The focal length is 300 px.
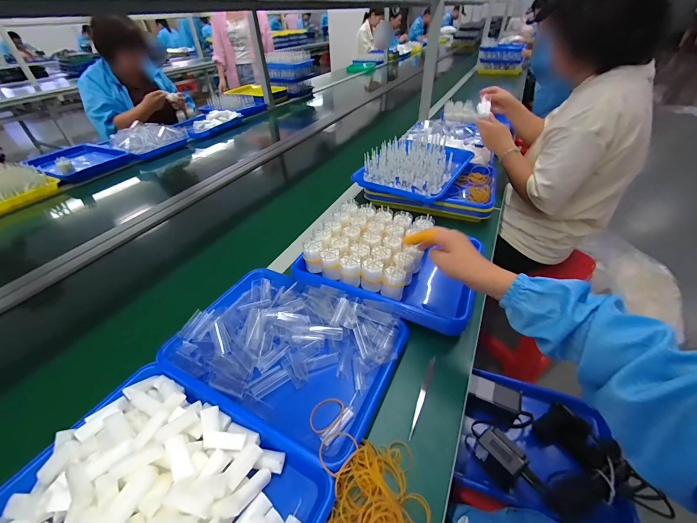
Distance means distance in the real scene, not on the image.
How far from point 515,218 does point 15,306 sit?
5.889 ft

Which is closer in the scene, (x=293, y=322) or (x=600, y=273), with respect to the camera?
(x=293, y=322)

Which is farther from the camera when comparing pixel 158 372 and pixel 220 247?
pixel 220 247

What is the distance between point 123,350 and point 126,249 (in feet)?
1.572

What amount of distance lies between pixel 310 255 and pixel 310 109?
210.9cm

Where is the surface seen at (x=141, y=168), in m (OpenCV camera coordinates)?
(-0.876, -0.395, 1.267)

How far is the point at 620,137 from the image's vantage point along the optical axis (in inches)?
28.06

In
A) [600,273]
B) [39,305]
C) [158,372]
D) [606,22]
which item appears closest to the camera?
[158,372]

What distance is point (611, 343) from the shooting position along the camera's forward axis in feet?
1.023

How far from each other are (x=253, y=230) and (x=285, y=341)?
1325 mm

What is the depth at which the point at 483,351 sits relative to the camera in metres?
1.169

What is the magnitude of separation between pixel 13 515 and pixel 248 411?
0.238 metres

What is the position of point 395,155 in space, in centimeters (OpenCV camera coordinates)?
(13.3, -30.1, 85.0)

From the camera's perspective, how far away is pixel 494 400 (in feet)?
2.114

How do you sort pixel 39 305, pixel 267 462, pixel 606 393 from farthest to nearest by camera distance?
pixel 39 305, pixel 267 462, pixel 606 393

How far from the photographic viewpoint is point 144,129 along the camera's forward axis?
1297 mm

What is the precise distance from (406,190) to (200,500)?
0.686 metres

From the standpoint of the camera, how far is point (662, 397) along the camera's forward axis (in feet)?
0.892

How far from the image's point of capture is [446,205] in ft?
2.434

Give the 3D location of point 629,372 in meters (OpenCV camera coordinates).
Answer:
(0.276, 0.109, 0.293)

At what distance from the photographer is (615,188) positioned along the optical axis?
797 millimetres

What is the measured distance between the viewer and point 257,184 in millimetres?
2073

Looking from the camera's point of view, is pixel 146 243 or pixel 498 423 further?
pixel 146 243
